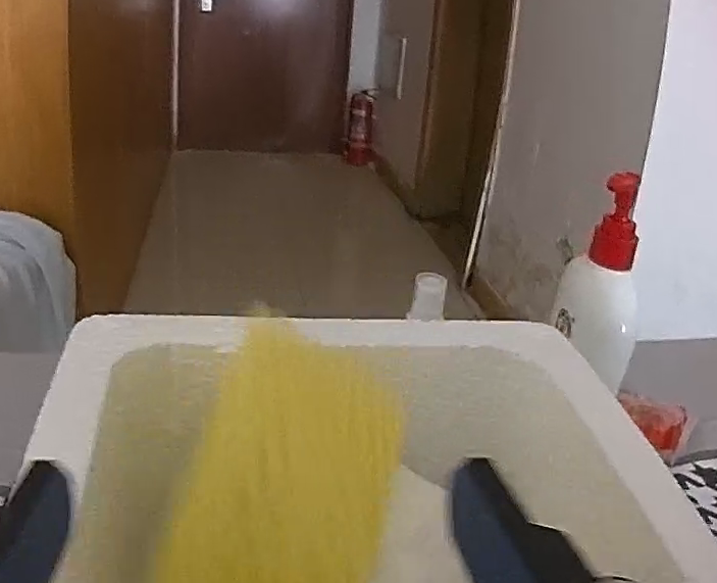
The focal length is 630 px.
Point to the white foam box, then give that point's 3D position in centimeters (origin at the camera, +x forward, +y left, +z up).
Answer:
[643,448], at (17.4, -8.8, -4.7)

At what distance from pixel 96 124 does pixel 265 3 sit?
2311 millimetres

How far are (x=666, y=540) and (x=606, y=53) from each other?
5.145 feet

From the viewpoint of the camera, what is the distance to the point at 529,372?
216 mm

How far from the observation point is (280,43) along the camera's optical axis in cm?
348.8

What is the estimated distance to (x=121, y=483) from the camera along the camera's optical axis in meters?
0.170

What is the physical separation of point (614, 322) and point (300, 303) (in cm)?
182.0

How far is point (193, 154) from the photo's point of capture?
359.9 centimetres

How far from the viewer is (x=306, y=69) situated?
3.588 meters

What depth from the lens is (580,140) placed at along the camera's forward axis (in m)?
1.595

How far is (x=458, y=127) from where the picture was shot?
2761mm

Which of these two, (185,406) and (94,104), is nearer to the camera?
(185,406)

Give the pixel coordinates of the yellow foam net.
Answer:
[275,561]

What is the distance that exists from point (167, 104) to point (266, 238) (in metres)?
1.097

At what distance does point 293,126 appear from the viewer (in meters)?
3.729

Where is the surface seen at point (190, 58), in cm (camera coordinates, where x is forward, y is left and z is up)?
(341.2, 95.1, 137.2)

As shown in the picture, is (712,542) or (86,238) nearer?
(712,542)

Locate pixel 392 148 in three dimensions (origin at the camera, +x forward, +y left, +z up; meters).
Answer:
(3.326, -0.192, 0.763)

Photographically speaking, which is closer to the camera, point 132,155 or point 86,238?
point 86,238
